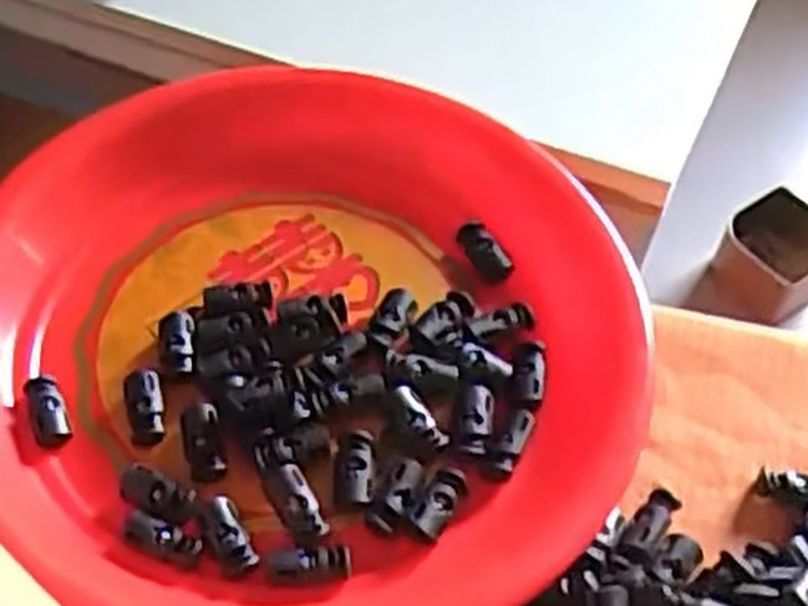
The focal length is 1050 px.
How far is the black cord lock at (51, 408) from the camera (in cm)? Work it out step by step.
Edge pixels: (38, 376), (56, 449)
Real size: about 2.8 cm
Apparent size = sqrt((56 - 38)^2 + (449 - 376)^2) = 75 px
Depth = focal length * real size / apparent size = 1050 * 2.8 / 75 = 39.2 cm
